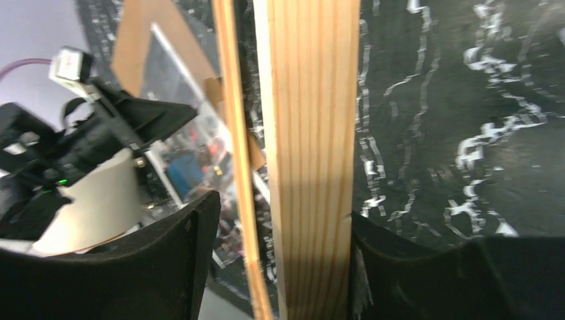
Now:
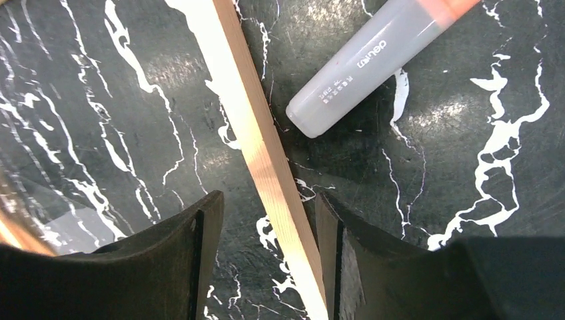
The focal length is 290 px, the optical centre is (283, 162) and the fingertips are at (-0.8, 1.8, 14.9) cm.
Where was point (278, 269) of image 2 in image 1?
[460, 191]
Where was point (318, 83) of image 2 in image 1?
out of view
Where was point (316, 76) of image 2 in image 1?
out of view
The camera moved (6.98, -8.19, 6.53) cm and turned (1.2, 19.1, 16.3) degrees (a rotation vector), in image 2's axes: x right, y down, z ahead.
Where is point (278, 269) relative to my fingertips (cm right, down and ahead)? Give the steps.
In image 1: (460, 191)
Lens distortion: small
Without the rotation = (460, 191) rotated by (-1.2, -19.1, -16.3) degrees = (349, 161)
Parallax in y = 161 − 269 = -108 px
Pixels from centre = 161 − 162 = -1 px
Depth = (focal length × move down − pixels from centre × move ahead) ÷ parallax = (290 × (-8.19) − (-1) × 6.53) ÷ (-108) = (-2375.1 − (-6.53)) ÷ (-108) = -2368.57 ÷ (-108) = 21.9 cm
Right of the camera = (x − centre x) × depth ÷ focal length = (278 − 283) × 21.9 ÷ 290 = -0.4 cm
Down from the camera = (y − centre y) × depth ÷ focal length = (269 − 162) × 21.9 ÷ 290 = 8.1 cm
From the fingertips = (right, down, depth) − fingertips = (-0.4, 8.1, 21.9) − (-0.8, 1.8, 14.9) = (0.4, 6.3, 7.0) cm
Between the fingers? no
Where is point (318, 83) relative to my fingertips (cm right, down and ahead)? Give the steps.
In image 1: out of view, so can't triangulate
Depth by eye ≈ 13.5 cm
Right of the camera = (x − centre x) × depth ÷ focal length = (318 − 283) × 13.5 ÷ 290 = 1.6 cm
Down from the camera = (y − centre y) × depth ÷ focal length = (83 − 162) × 13.5 ÷ 290 = -3.7 cm
From the fingertips = (right, down, depth) − fingertips = (1.6, -3.7, 13.5) − (-0.8, 1.8, 14.9) = (2.4, -5.5, -1.4) cm
Between the fingers? no
